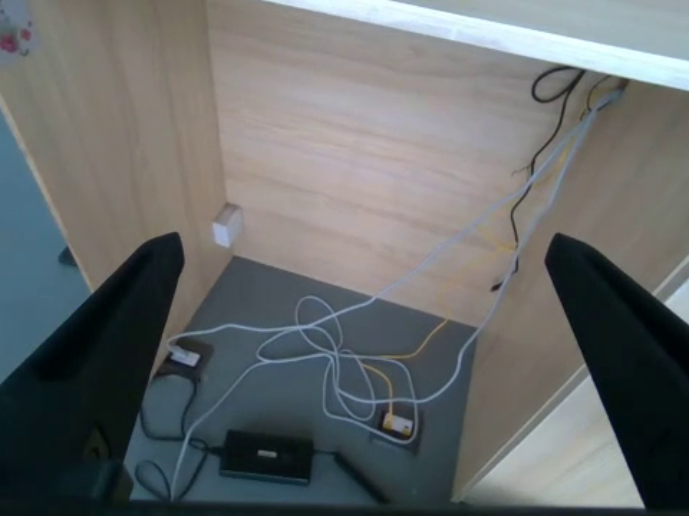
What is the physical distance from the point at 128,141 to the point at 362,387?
764mm

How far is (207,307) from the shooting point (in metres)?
1.267

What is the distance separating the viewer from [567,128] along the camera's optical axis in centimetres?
85.3

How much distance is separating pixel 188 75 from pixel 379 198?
472 mm

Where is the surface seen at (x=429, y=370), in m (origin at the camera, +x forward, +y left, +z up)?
(1.218, -0.217, -0.289)

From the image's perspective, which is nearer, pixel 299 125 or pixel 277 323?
pixel 299 125

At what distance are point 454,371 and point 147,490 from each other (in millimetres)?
764

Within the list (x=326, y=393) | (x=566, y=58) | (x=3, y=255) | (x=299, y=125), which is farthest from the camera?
(x=3, y=255)

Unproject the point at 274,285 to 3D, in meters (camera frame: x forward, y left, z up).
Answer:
(1.331, 0.196, -0.080)

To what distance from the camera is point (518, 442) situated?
2.468ft

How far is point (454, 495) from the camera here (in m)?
1.024

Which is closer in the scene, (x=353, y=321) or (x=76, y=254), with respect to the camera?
(x=76, y=254)

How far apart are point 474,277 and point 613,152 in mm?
530

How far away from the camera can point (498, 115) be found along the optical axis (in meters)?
0.888

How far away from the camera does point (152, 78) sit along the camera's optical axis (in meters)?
0.780

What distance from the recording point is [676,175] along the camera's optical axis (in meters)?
0.523

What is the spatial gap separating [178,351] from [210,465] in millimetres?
279

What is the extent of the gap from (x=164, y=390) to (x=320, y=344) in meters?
0.398

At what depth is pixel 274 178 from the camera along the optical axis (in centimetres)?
112.9

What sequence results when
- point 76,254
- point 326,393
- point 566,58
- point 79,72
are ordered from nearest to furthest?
point 566,58 → point 79,72 → point 76,254 → point 326,393

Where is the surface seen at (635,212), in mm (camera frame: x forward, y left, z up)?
(590, -355, 55)

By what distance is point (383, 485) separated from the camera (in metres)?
1.050
